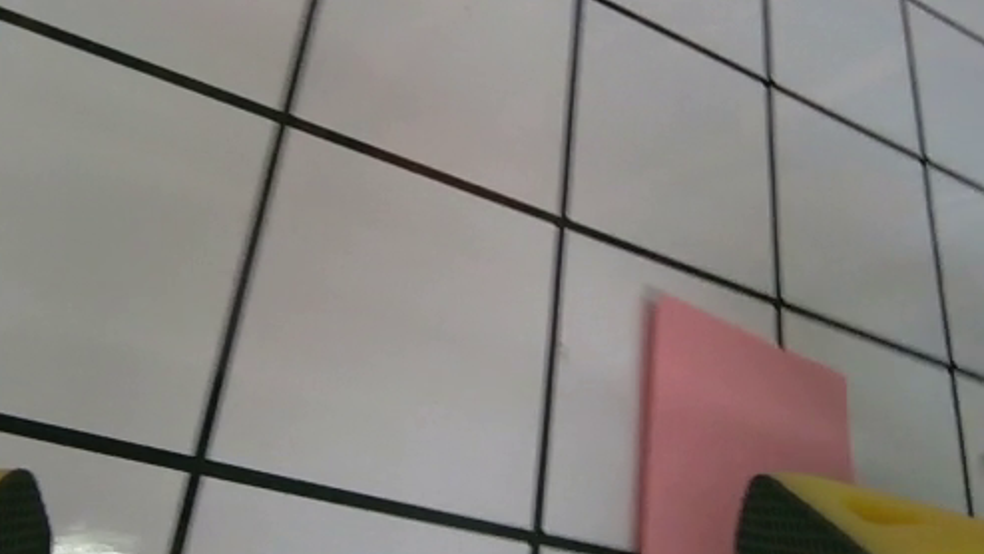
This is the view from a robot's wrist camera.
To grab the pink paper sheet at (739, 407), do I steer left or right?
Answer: Right, judging by the image.
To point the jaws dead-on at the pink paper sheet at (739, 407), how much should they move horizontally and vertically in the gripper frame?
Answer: It's 12.2 centimeters right and 10.6 centimeters down in the gripper's frame.
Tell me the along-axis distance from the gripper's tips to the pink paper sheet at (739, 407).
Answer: 14.7 centimeters more.
